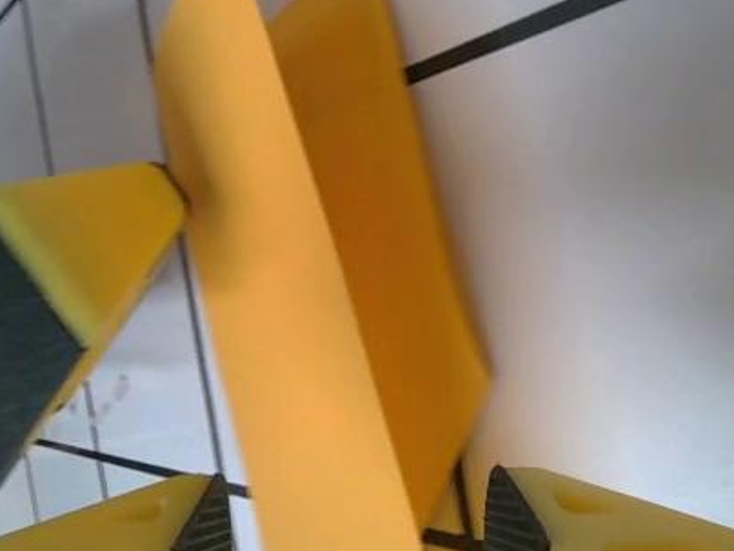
depth at the point at (442, 370) ... 6 inches
depth at the point at (151, 97) ... 9 inches
depth at the point at (148, 311) ... 10 inches
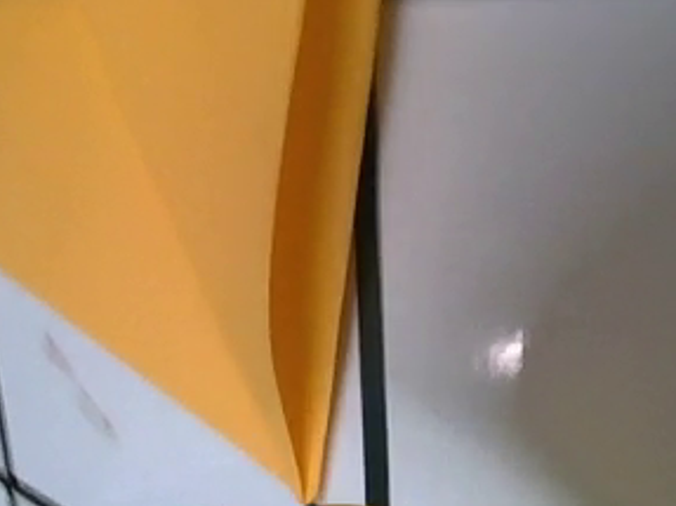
depth at the point at (85, 276) ... 6 inches
depth at the point at (514, 462) ... 4 inches
depth at the point at (55, 271) ... 6 inches
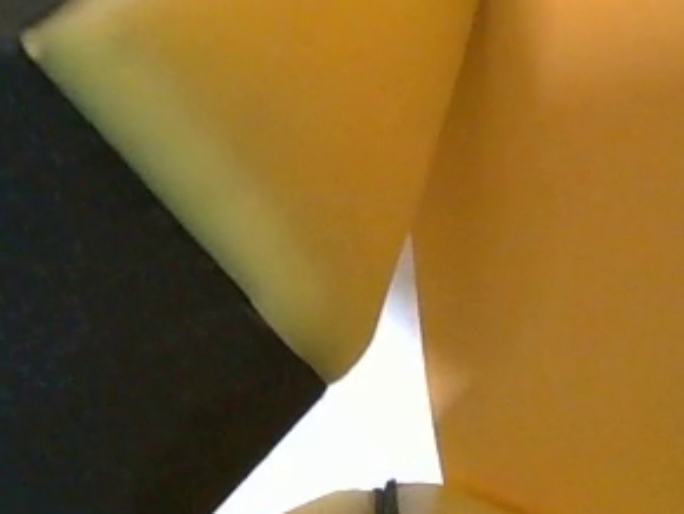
depth at the point at (472, 425) ... 3 inches
depth at the point at (222, 491) ... 3 inches
depth at the point at (607, 211) ... 3 inches
